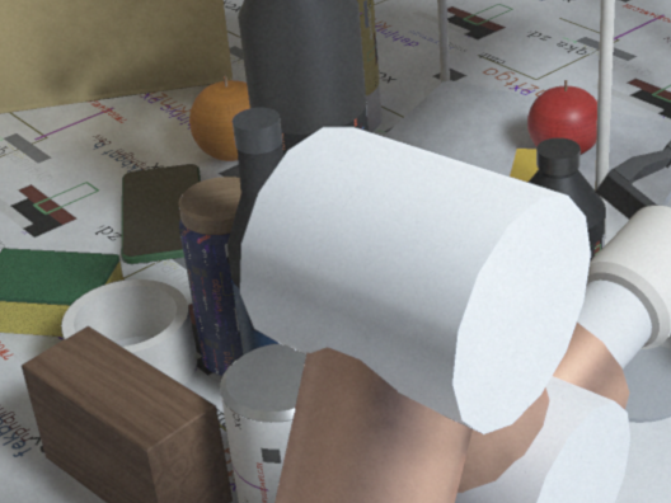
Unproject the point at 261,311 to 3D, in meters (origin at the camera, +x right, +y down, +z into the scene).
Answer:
(-0.029, 0.024, 0.530)

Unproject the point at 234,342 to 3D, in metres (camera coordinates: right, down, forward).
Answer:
(-0.073, 0.066, 0.974)

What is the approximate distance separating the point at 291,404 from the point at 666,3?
87.8 cm

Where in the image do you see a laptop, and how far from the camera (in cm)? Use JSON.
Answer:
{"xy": [61, 32], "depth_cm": 131.9}

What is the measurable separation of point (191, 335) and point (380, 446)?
0.511 metres

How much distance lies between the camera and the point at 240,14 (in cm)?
97.0

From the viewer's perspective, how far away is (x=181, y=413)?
841 millimetres

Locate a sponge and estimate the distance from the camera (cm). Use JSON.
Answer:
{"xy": [38, 288], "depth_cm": 105.4}

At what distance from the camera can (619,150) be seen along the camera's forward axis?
3.998 feet

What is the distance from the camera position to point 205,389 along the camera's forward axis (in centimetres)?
99.4

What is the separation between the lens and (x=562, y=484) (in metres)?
0.598

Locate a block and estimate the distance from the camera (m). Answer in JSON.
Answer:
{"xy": [130, 433], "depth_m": 0.829}

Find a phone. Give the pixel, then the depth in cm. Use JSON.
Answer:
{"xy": [154, 212], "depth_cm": 119.2}

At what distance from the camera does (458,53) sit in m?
1.428

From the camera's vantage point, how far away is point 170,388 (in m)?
0.863

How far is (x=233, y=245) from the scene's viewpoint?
884 millimetres
